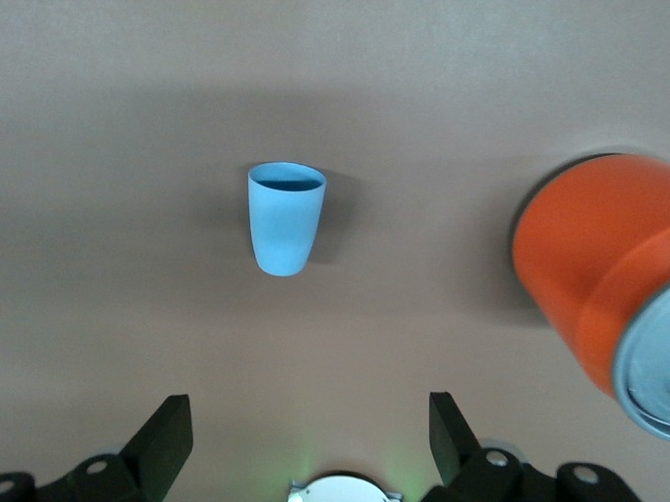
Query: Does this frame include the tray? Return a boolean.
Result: False
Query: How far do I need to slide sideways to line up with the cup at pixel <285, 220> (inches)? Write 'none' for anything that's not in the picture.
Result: Close to 1.5 inches left.
